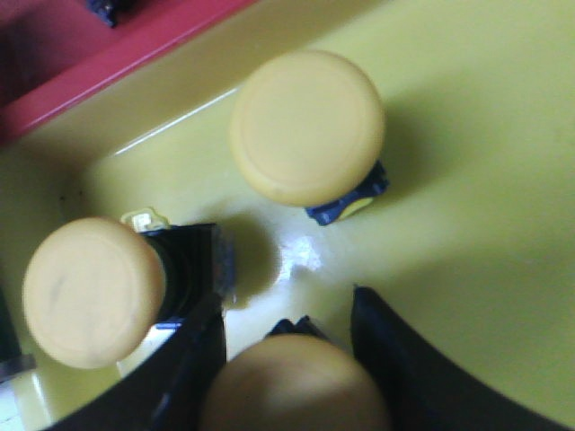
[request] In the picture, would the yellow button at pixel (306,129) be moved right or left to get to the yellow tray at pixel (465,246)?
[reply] Right.
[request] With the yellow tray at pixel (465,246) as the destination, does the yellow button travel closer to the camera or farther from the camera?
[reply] Farther.
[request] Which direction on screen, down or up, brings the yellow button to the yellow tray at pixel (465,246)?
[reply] Down.
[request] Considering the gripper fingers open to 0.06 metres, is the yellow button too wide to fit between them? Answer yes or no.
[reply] No.
